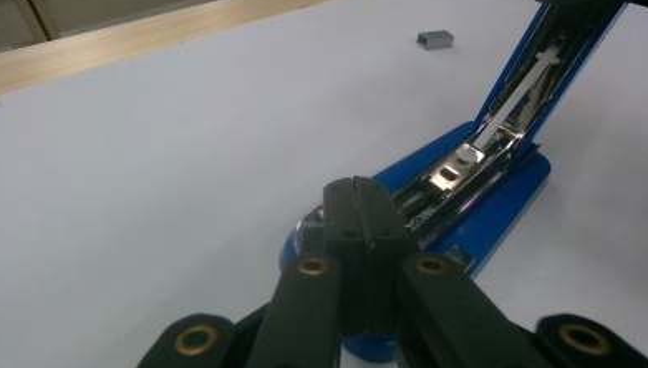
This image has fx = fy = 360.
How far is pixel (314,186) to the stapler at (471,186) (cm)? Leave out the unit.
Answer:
7
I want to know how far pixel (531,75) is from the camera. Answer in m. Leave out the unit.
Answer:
0.14
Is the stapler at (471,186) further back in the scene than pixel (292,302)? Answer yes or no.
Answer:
yes
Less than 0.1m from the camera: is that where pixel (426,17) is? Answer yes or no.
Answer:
no
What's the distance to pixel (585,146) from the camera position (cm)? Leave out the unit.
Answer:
20
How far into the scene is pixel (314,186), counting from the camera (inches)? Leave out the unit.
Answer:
7
